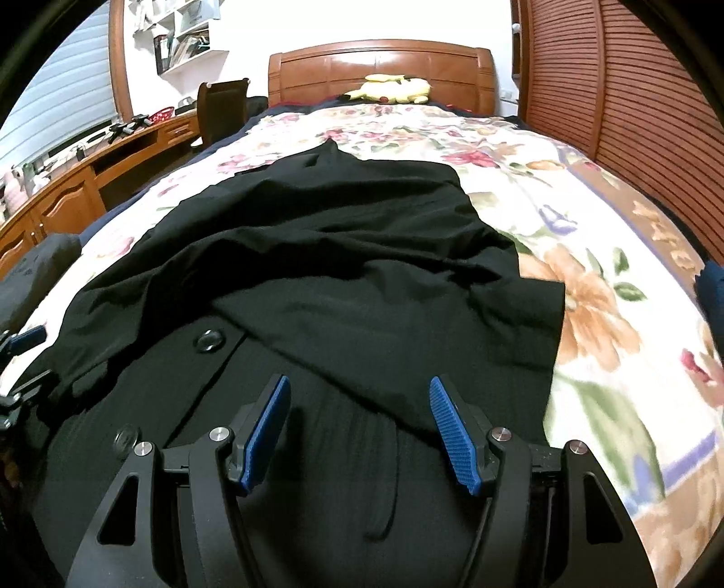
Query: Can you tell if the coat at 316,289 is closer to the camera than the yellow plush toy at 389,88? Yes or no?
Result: Yes
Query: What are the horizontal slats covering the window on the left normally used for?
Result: They are used to block or control the light coming through the window.
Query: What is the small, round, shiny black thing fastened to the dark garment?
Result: A button
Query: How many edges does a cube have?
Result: Twelve edges
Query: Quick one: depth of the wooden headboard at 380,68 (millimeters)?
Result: 1268
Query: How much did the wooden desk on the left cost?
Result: The photo can't tell the price.
